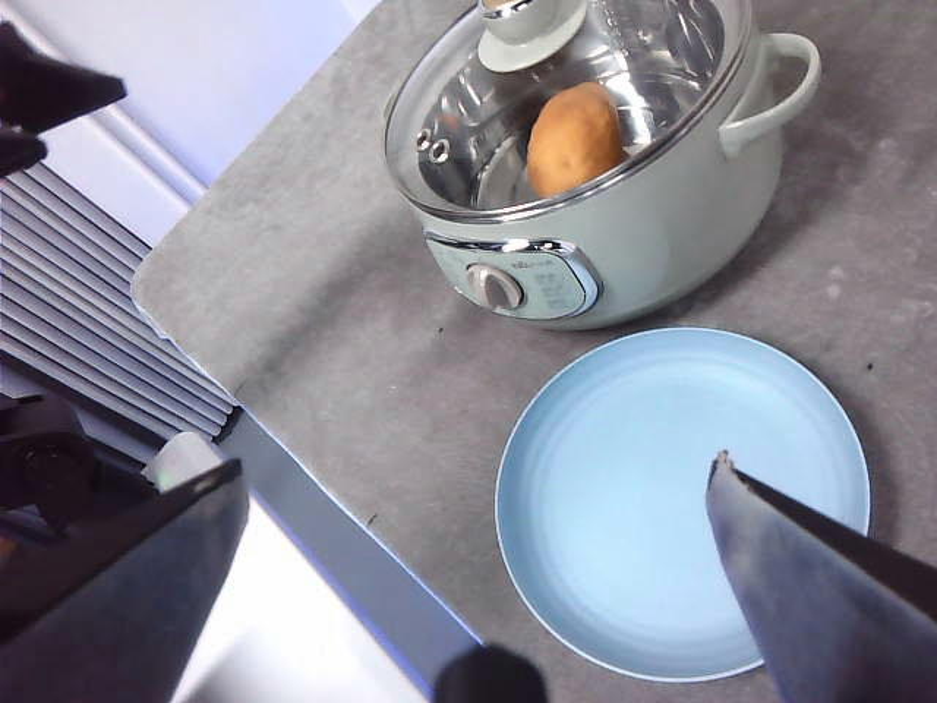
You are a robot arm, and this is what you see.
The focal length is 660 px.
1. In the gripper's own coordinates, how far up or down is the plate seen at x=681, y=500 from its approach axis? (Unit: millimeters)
143 mm down
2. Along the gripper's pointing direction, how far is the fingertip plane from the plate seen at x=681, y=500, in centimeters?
20.3 cm
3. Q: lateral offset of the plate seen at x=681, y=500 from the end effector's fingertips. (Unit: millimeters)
115 mm to the right
